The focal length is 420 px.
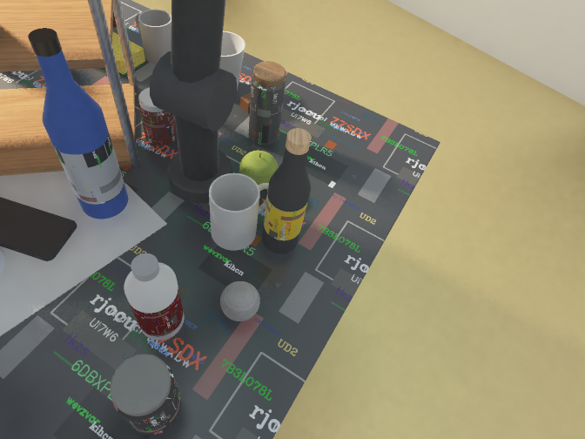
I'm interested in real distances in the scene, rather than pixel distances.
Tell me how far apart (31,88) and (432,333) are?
1385 millimetres

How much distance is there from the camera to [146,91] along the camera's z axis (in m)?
0.737

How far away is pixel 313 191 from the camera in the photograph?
778 mm

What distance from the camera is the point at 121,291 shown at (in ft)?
2.021

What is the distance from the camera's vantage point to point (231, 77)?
0.590 metres

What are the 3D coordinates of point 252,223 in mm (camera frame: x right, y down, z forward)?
(-62, 6, 647)

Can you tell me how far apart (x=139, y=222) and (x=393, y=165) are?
491mm

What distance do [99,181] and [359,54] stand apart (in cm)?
217.1

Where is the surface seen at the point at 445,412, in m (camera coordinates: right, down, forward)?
(0.479, 0.607, 1.347)

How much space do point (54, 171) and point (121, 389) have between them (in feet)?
1.518

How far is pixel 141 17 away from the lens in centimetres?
89.4

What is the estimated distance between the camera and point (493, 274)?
1678mm

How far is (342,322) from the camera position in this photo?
147.7 centimetres

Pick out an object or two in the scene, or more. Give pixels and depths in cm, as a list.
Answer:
- bottle [78, 132]: 53.7 cm
- mug [155, 35]: 88.3 cm

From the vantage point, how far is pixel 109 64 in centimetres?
58.3
